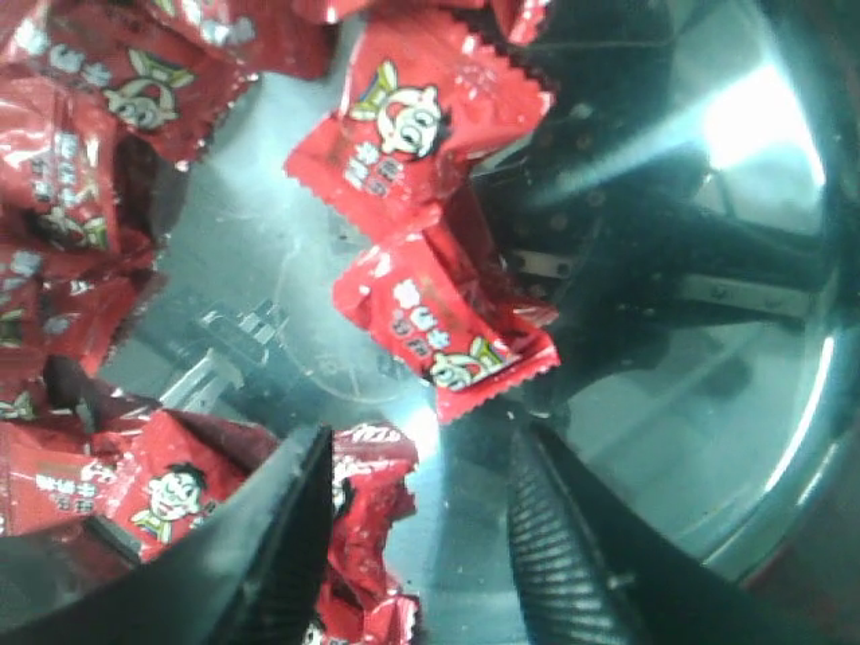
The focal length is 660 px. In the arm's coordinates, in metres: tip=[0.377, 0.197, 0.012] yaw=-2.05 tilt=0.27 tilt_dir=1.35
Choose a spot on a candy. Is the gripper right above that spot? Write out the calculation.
Candy: at (434, 101)
Going straight down, the gripper lands at: (440, 431)
Error right in the image ≈ -0.004 m
Error up in the image ≈ 0.063 m
Image right, in the arm's axes = (cos(yaw), sin(yaw)) = (cos(-2.05), sin(-2.05)) = (-0.461, -0.887)
Image up, in the arm's axes = (-sin(yaw), cos(yaw)) = (0.887, -0.461)
Move = error right * image right + error up * image up = -0.004 * (-0.461, -0.887) + 0.063 * (0.887, -0.461) = (0.058, -0.025) m
New position = tip + move = (0.377, 0.197) + (0.058, -0.025) = (0.435, 0.172) m
Length of the move = sqrt(0.058^2 + (-0.025)^2) = 0.063 m
Lined up (within 0.02 m)? 0.063 >= 0.02, so no
